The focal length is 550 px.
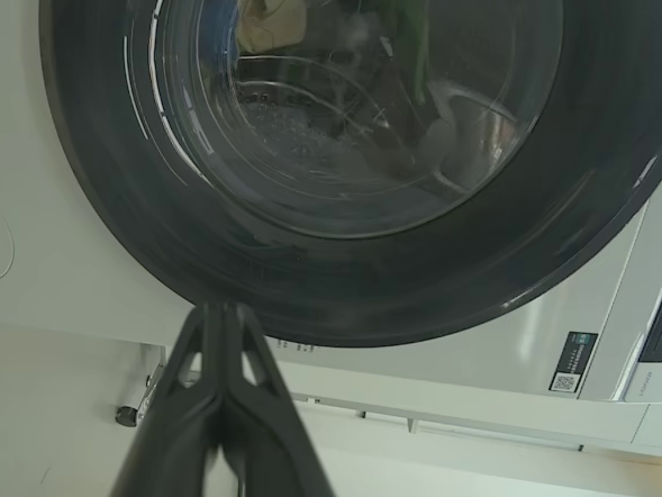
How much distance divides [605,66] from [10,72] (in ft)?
1.532

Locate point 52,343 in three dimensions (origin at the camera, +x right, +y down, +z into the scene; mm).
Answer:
(-502, 177, 934)

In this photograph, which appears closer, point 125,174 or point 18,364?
point 125,174

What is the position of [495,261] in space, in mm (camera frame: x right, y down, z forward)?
(127, 11, 467)

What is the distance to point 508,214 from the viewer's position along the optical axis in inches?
18.18

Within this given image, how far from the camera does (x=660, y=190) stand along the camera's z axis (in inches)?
18.31

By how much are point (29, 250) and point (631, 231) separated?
525 mm

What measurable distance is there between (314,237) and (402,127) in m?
0.119

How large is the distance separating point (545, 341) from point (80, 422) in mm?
948

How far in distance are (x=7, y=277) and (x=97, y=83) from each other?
0.777ft

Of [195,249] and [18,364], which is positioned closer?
[195,249]

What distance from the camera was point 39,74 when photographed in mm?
432

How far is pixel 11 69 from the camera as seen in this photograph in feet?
1.412

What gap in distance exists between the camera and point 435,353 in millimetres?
531

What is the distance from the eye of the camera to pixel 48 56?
395 mm

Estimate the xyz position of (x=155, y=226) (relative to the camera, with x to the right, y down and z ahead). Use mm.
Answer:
(-149, -18, 457)

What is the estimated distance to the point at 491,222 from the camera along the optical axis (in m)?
0.466

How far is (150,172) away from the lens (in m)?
0.453

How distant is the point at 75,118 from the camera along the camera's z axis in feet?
1.366

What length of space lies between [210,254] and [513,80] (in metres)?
0.276
